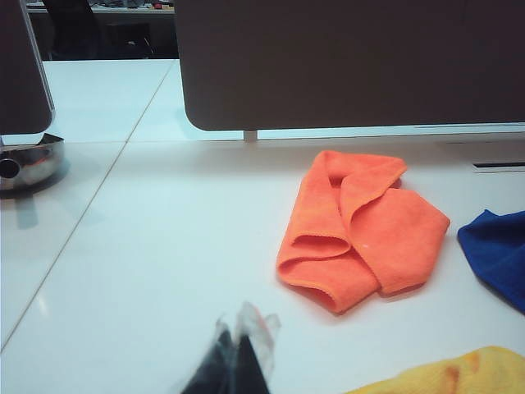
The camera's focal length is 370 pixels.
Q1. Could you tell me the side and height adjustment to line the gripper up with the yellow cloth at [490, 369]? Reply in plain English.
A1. Correction is 5 inches to the right and 4 inches down.

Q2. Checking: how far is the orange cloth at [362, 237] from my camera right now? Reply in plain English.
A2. About 14 inches.

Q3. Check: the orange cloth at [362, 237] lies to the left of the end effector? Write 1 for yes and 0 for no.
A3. 0

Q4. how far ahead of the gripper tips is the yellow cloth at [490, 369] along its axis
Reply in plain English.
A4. Looks like 3 inches.

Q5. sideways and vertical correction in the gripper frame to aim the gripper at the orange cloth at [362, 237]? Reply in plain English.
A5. Aligning the claw with the orange cloth at [362, 237] in the gripper's own frame takes 4 inches to the right and 5 inches down.

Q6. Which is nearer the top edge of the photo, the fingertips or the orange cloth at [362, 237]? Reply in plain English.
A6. The orange cloth at [362, 237] is nearer the top of the photo than the fingertips.

